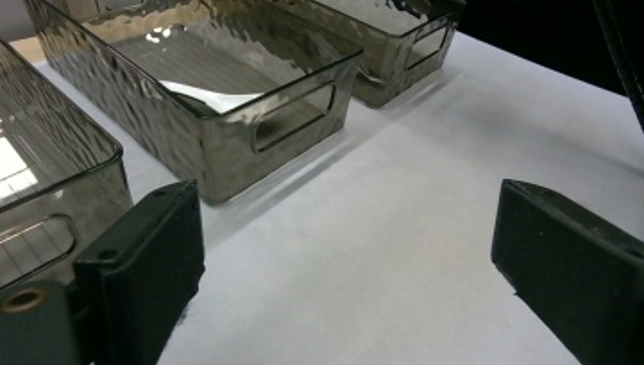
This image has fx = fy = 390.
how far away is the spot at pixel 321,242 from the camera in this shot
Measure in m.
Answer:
0.260 m.
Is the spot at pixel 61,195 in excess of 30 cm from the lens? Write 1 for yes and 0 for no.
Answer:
0
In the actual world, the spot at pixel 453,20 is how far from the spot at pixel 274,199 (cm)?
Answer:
29.2 cm.
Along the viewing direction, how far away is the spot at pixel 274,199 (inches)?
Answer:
11.1 in.
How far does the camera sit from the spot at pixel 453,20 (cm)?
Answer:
41.7 cm.
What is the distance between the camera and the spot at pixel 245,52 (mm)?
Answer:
400 mm.
